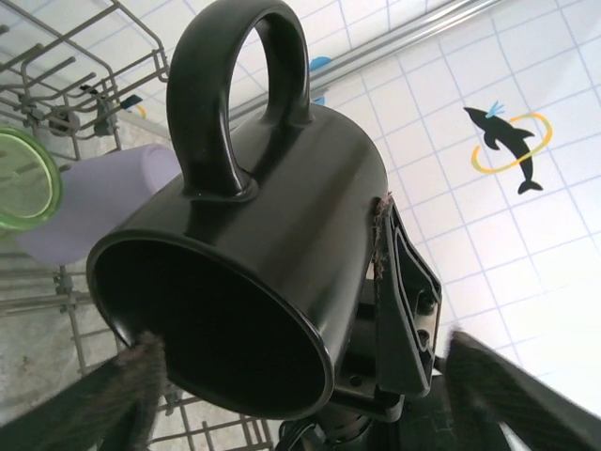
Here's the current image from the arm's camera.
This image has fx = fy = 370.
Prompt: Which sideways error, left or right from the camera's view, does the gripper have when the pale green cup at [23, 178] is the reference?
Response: right

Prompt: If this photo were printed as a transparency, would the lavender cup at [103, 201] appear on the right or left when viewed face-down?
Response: right

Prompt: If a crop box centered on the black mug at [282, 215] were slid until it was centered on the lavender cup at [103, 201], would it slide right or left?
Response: left

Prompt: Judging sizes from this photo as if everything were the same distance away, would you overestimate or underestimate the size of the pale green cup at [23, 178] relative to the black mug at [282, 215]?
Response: underestimate

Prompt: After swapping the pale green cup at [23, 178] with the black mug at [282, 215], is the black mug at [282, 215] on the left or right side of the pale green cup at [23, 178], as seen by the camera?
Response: left

